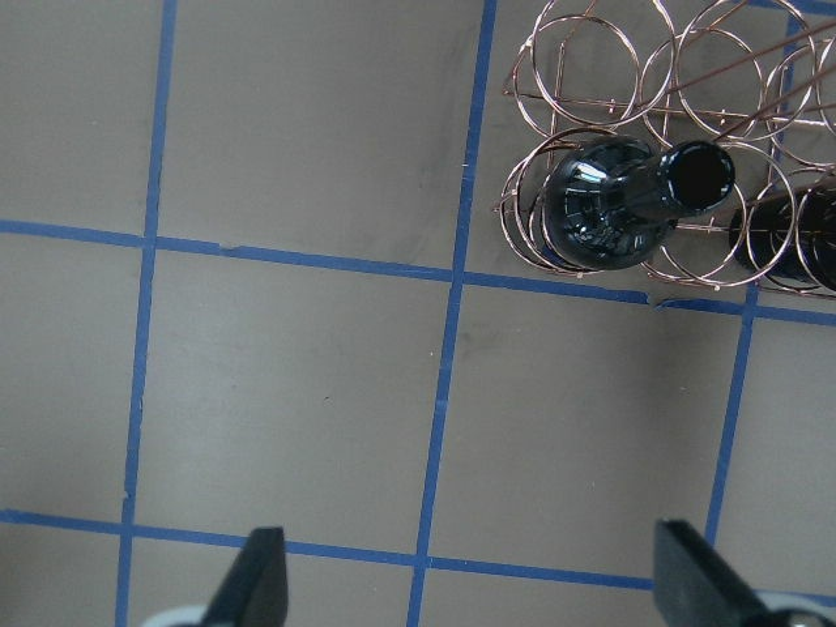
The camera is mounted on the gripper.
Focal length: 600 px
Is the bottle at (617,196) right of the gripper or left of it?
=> right
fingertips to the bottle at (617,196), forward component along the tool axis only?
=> approximately 13.3 cm
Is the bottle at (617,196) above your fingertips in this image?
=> yes
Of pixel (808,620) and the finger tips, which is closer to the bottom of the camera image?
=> pixel (808,620)
